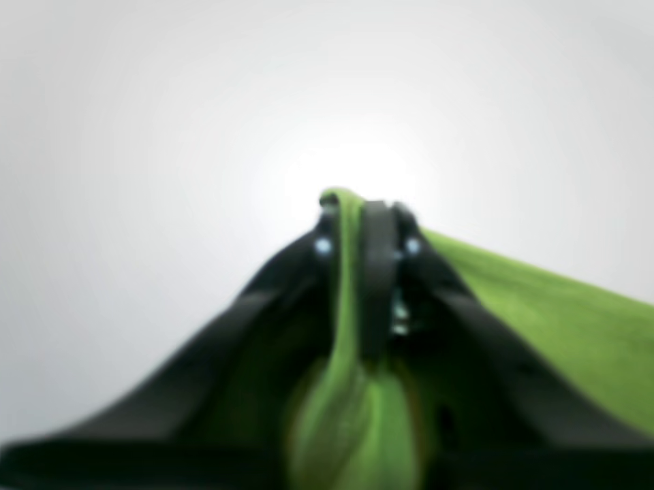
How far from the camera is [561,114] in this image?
132mm

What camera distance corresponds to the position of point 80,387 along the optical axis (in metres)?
0.12

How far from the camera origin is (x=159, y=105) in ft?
0.47

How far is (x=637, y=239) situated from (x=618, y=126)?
0.144 feet

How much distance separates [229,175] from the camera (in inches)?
5.24

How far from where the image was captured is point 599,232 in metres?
0.12

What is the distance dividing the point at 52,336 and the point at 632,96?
0.22 meters

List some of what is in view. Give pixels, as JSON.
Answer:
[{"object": "shirt", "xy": [629, 354]}]

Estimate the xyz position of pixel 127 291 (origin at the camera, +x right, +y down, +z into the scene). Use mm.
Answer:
(-64, 15, 124)

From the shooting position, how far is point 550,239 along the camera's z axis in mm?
120

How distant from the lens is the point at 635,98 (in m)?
0.13

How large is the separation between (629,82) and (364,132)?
0.11m

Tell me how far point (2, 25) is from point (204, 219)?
119 mm

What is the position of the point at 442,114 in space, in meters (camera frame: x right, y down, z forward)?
(0.043, -0.048, 0.135)

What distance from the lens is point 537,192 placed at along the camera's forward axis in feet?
0.41
